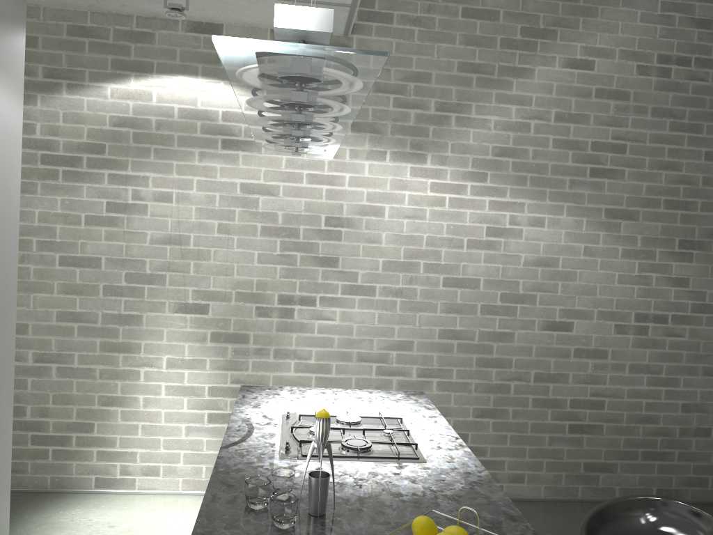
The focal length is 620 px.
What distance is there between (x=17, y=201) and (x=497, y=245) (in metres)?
2.80

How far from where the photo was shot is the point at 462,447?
2.28m

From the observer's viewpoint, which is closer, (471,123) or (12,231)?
(12,231)

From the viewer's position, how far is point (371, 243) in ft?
13.2

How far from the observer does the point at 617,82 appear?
4.13 metres

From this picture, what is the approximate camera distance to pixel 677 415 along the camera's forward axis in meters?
4.31

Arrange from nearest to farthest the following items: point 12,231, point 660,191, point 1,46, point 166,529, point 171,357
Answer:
point 1,46
point 12,231
point 166,529
point 171,357
point 660,191

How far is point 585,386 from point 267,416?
2592mm

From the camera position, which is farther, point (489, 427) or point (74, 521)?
point (489, 427)

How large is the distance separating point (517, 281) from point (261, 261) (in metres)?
1.70

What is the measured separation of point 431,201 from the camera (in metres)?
4.04

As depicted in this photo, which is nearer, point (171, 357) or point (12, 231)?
point (12, 231)

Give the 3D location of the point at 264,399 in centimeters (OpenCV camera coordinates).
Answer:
(-41, 59, 276)

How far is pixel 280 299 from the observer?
13.1 ft

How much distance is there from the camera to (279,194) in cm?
394

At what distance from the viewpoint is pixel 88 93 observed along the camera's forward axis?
12.4 ft

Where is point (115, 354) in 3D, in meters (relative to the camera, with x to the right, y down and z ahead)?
(-1.52, 0.55, 3.89)

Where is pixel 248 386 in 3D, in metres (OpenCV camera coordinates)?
(-0.52, 0.57, 2.97)

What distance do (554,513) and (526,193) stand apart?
2.11 m

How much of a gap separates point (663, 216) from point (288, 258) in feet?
8.41

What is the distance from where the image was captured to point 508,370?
4.17 meters

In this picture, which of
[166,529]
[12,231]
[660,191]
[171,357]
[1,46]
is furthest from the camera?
[660,191]

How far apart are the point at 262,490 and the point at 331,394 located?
1248 mm
